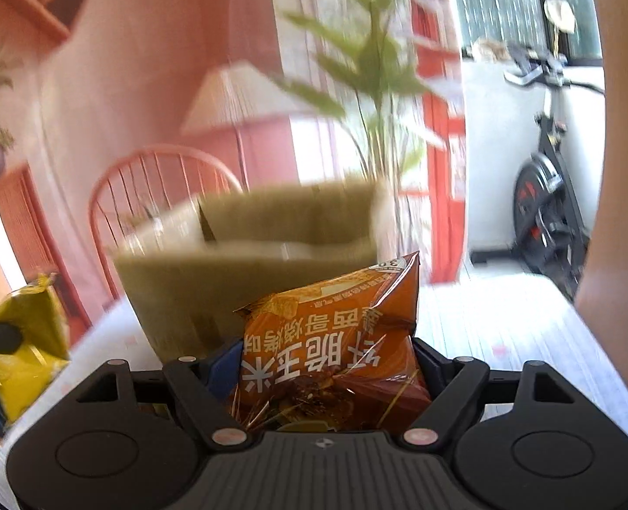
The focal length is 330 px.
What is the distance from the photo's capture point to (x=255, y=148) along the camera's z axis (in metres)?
0.609

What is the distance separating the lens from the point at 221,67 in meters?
0.529

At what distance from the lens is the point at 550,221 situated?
77.2 cm

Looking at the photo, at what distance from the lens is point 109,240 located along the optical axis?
25.65 inches

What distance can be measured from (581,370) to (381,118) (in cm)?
55.9

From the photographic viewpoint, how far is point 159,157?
59.0 centimetres

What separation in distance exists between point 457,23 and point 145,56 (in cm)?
64.4

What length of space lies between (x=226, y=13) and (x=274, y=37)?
11.3cm

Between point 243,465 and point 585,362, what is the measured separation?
462 millimetres

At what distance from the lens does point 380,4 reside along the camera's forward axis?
495 millimetres

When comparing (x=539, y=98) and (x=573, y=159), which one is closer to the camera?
(x=573, y=159)

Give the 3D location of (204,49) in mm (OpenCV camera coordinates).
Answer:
(-212, -392, 509)

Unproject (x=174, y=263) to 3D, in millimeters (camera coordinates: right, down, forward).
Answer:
(-128, 7, 279)

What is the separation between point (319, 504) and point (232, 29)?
673mm

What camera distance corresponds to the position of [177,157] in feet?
1.955

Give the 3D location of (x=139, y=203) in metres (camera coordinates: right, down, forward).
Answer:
(-0.377, -0.112, 0.625)

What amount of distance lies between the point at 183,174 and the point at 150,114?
0.146 m

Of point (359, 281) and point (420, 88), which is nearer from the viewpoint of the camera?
point (359, 281)

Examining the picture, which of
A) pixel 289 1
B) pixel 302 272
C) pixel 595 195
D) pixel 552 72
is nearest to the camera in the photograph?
pixel 302 272

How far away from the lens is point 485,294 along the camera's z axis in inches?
19.17

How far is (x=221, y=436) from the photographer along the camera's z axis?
53 millimetres

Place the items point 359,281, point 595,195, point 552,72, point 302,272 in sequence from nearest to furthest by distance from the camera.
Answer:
1. point 359,281
2. point 302,272
3. point 552,72
4. point 595,195

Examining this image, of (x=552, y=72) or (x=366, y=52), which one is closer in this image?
(x=366, y=52)
